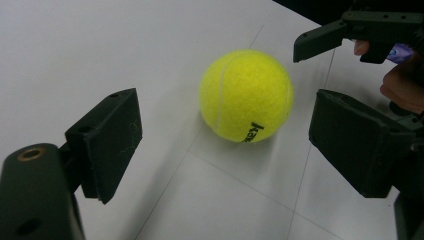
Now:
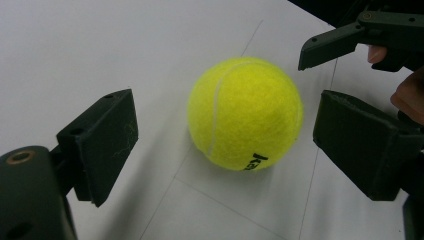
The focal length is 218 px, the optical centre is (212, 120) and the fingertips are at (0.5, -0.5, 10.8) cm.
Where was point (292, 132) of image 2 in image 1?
[283, 106]
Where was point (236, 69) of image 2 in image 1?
[237, 57]
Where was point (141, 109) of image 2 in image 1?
[160, 97]
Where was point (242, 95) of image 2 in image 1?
[241, 75]
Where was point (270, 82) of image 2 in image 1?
[264, 66]
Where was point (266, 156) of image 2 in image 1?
[262, 124]
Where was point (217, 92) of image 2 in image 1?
[222, 74]
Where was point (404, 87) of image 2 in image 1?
[390, 78]
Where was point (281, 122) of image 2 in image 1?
[273, 96]
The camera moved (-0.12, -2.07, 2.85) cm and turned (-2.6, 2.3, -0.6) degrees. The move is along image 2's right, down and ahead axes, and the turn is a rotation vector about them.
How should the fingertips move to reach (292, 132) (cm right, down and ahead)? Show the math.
In image 1: (283, 106)
Lens distortion: small
With the camera's turn undone = (283, 106) rotated by (2.6, -2.3, 0.6) degrees = (274, 97)
Shift in y = 97 - 132 = -35 px
Pixels from centre = 97 - 120 = -23 px
Depth = (focal length * move down - pixels from centre * move ahead) / shift = (218 * (-2.07) - (-23) * 2.85) / (-35) = (-451.26 - (-65.55)) / (-35) = -385.71 / (-35) = 11.0 cm
Right of the camera = (x - centre x) * depth / focal length = (292 - 212) * 11.0 / 218 = 4.0 cm
Down from the camera = (y - centre y) * depth / focal length = (132 - 120) * 11.0 / 218 = 0.6 cm
Offset = (right, down, depth) - fingertips = (4.0, 0.6, 11.0) - (0.5, -0.5, 10.8) = (3.5, 1.1, 0.2) cm
If I closed now, would that point be between the fingertips? maybe
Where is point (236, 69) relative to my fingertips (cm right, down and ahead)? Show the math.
In image 1: (237, 57)
Lens distortion: small
With the camera's turn undone = (237, 57) rotated by (2.6, -2.3, 0.6) degrees = (229, 47)
Shift in y = 47 - 69 = -22 px
Pixels from centre = 47 - 120 = -73 px
Depth = (focal length * move down - pixels from centre * move ahead) / shift = (218 * (-2.07) - (-73) * 2.85) / (-22) = (-451.26 - (-208.05)) / (-22) = -243.21 / (-22) = 11.1 cm
Right of the camera = (x - centre x) * depth / focal length = (236 - 212) * 11.1 / 218 = 1.2 cm
Down from the camera = (y - centre y) * depth / focal length = (69 - 120) * 11.1 / 218 = -2.6 cm
Offset = (right, down, depth) - fingertips = (1.2, -2.6, 11.1) - (0.5, -0.5, 10.8) = (0.7, -2.1, 0.3) cm
If I closed now, would that point be between the fingertips? no
